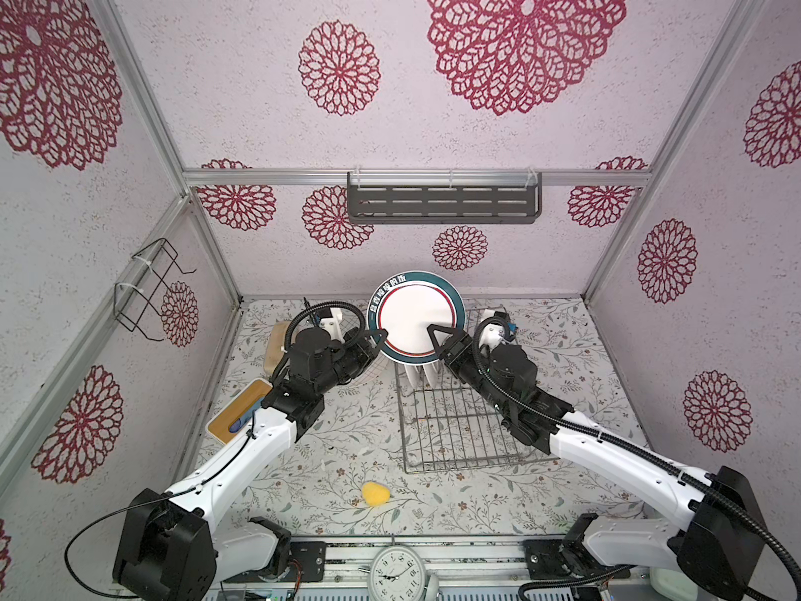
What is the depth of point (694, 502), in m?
0.423
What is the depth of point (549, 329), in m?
1.157
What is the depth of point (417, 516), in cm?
81.8
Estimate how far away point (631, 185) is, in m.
0.980
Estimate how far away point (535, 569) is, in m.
0.749
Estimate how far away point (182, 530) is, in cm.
39.7
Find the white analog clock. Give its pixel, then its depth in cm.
(397, 573), 71.0 cm
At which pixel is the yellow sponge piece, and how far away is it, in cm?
(375, 494), 82.8 cm
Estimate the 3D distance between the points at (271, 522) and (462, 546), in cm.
39.9
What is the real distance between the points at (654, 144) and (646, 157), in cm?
3.2
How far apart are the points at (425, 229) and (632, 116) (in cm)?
55.1
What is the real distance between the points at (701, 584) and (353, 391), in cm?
75.8
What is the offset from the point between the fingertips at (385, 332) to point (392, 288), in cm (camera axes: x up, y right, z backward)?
9.1, 1.4, -1.3
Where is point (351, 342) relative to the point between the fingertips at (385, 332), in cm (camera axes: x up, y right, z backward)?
-1.9, -5.9, 8.7
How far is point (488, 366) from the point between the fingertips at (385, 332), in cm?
25.9
